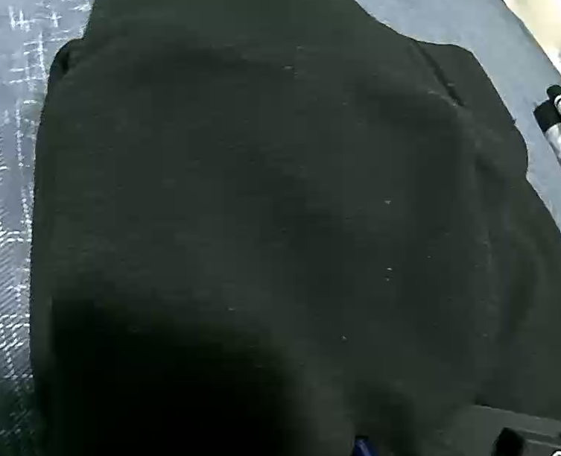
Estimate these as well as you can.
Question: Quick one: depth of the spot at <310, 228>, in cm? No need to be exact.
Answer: 11

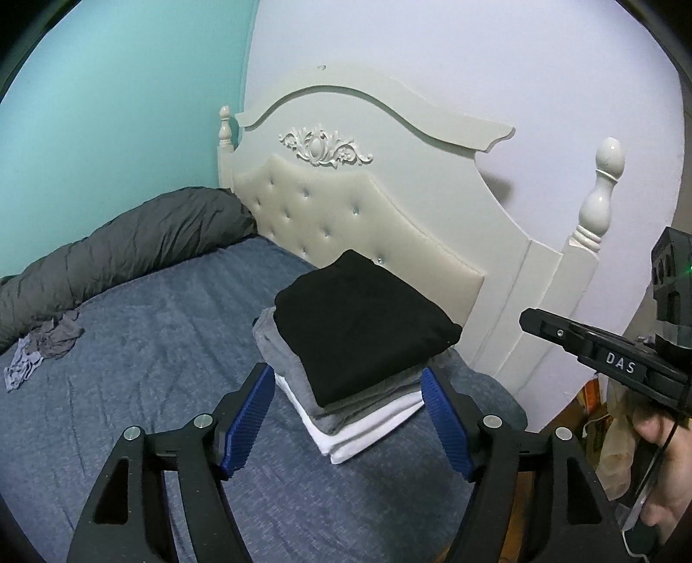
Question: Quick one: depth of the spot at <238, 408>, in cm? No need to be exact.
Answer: 9

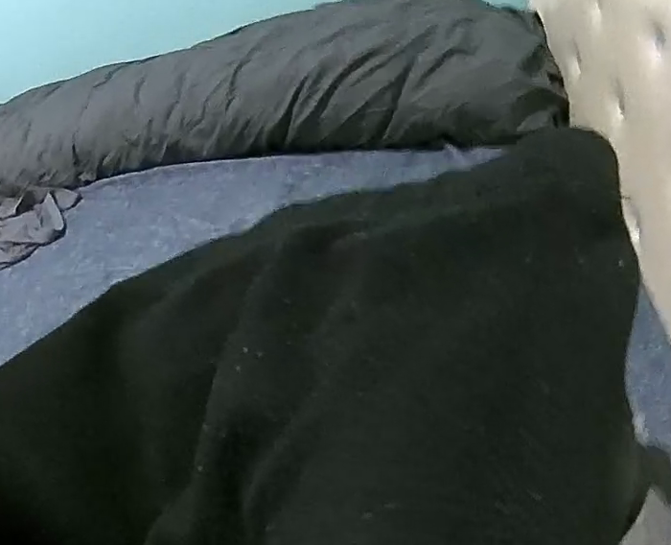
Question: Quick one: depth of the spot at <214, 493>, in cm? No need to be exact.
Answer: 11

